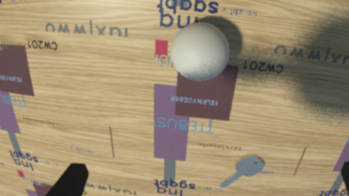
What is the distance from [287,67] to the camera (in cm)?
20.6

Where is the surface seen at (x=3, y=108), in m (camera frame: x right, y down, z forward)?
(-0.187, 0.013, 0.271)

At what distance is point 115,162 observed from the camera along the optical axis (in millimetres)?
285

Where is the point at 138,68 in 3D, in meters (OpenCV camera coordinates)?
(-0.029, -0.023, 0.224)

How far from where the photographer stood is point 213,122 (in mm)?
242

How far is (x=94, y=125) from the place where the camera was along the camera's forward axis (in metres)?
0.26

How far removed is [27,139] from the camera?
0.949ft

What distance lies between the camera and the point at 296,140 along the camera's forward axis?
0.24m

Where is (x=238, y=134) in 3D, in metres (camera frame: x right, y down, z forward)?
(0.057, 0.033, 0.246)

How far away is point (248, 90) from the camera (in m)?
0.22

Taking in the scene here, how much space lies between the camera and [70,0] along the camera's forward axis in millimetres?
201

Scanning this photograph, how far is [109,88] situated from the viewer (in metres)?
0.24
